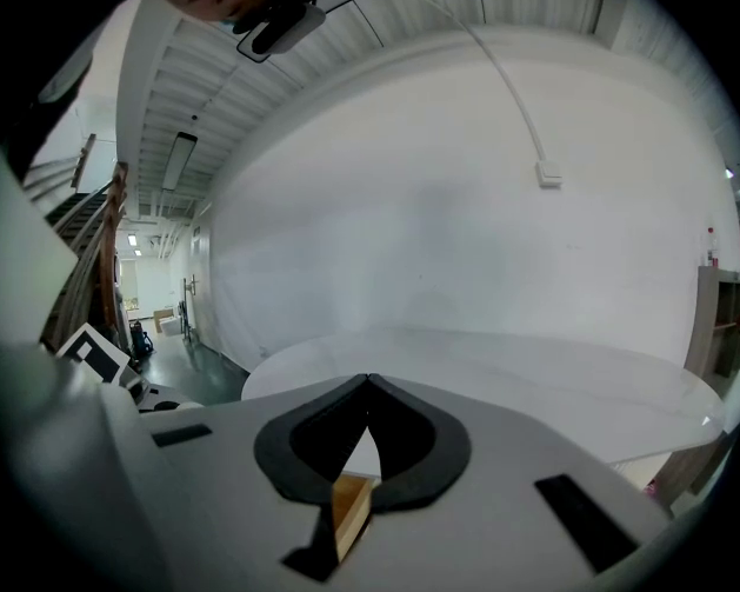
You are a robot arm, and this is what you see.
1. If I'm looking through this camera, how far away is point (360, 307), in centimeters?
80.2 cm
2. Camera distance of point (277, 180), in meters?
0.997 m
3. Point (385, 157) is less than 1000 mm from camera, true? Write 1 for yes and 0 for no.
1
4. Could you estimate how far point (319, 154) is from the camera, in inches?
32.1 in
